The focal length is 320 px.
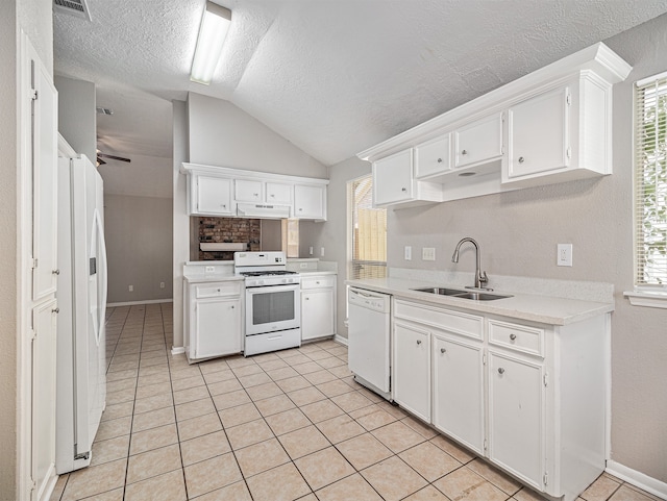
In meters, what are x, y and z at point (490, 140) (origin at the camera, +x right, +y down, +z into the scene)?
(1.00, -0.71, 2.06)

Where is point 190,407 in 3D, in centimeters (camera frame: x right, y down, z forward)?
(-115, 126, 258)

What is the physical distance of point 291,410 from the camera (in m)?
2.51

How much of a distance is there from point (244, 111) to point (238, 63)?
3.35 ft

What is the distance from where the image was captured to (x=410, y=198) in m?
2.72

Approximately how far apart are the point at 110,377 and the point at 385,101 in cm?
373

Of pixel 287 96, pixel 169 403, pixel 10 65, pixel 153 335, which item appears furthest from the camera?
pixel 153 335

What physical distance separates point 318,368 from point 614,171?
113 inches

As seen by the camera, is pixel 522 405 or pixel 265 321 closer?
pixel 522 405

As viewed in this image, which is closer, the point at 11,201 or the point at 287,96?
the point at 11,201

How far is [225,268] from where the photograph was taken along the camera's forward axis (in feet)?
13.5

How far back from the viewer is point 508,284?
2285 millimetres

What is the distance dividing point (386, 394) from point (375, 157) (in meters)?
2.12

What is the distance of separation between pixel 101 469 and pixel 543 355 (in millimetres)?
2489

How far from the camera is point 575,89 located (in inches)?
64.8

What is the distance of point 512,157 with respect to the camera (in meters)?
1.93

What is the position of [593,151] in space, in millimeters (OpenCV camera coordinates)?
(1368, -521, 1695)

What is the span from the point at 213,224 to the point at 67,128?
2201 millimetres

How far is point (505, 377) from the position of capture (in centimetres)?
170

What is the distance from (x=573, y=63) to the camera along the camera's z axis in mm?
1594

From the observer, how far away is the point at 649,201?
167 centimetres

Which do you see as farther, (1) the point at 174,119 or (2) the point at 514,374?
(1) the point at 174,119

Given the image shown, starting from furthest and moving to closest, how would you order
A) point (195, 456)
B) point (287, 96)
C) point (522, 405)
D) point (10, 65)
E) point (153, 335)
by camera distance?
point (153, 335), point (287, 96), point (195, 456), point (522, 405), point (10, 65)
